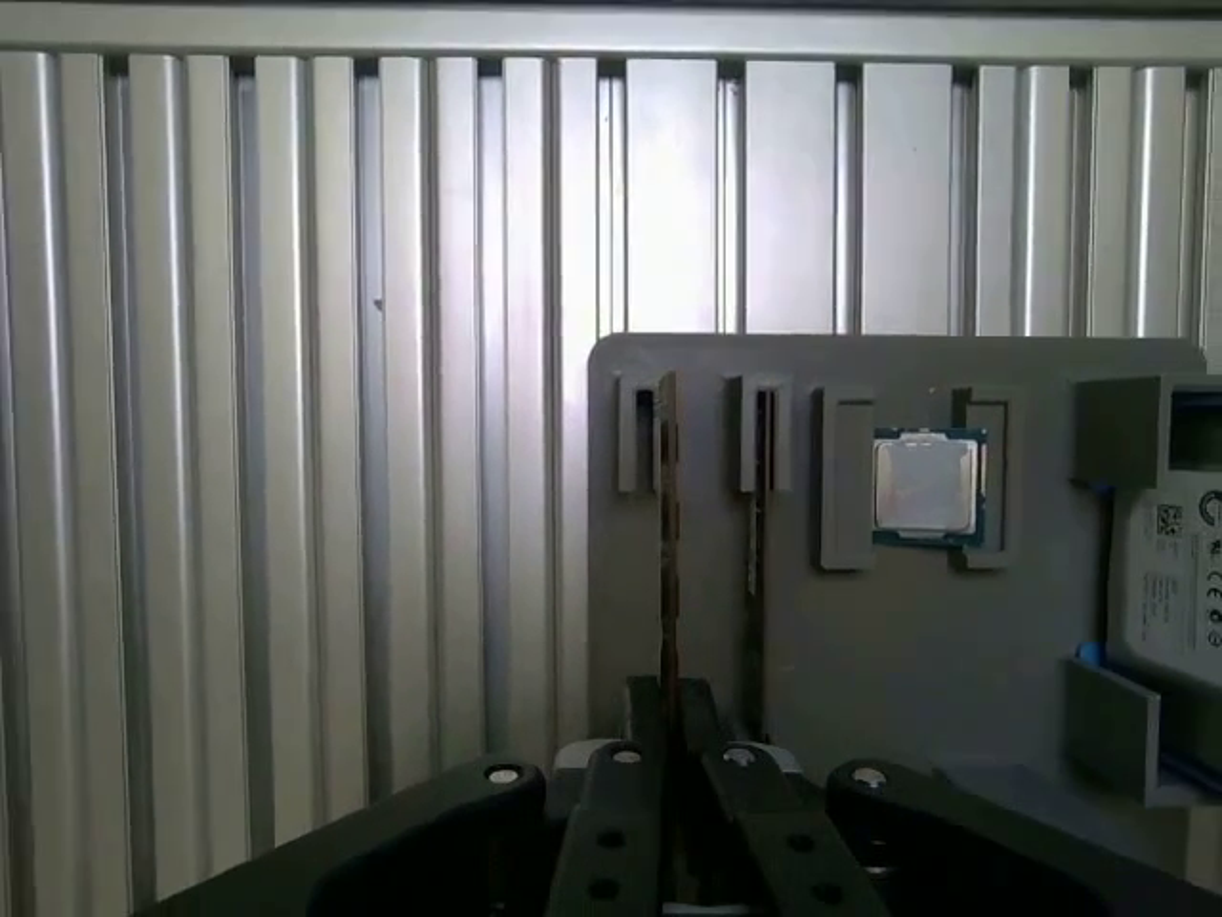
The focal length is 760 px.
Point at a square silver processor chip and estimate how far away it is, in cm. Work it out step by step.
Pixel: (927, 469)
Endpoints: (927, 430), (927, 537)
Span in pixels = 537 − 430 = 107 px
Real span ≈ 3.4 cm
Distance = focal length × real span / span in pixels = 760 × 3.4 / 107 = 24.1 cm
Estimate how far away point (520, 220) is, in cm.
24.3
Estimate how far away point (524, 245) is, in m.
0.24
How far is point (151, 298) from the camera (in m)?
0.24
